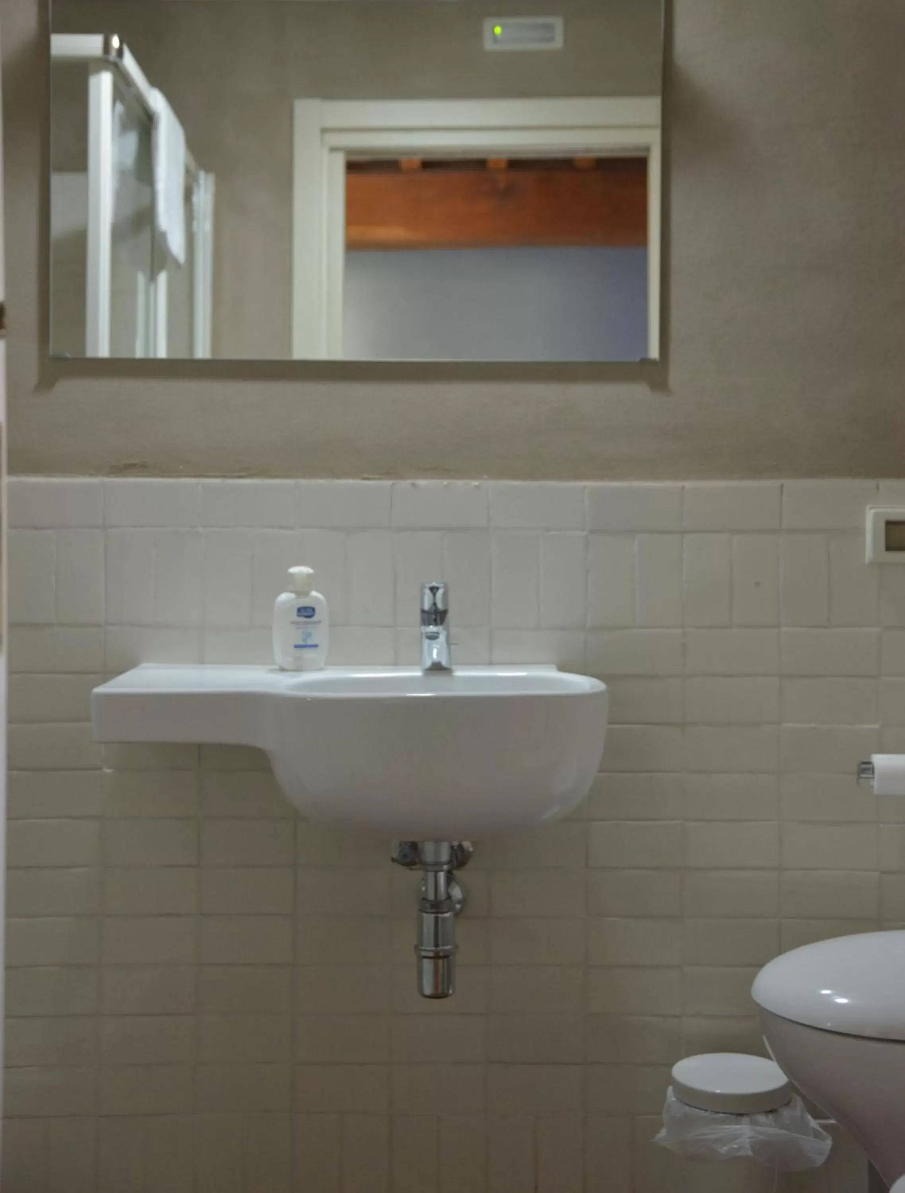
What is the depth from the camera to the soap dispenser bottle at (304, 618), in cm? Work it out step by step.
Edge pixels: (300, 565), (300, 672)
Real span across the view: about 14.7 cm
Span in pixels = 672 - 565 = 107 px
Focal length: about 1180 px
Depth = focal length * real span / span in pixels = 1180 * 14.7 / 107 = 162.1 cm
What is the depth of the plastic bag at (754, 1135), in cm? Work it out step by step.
Edge pixels: (658, 1131), (831, 1143)
Real span across the view: about 22.3 cm
Span in pixels = sqrt((831 - 658)^2 + (1143 - 1131)^2) = 173 px
Depth = focal length * real span / span in pixels = 1180 * 22.3 / 173 = 152.1 cm
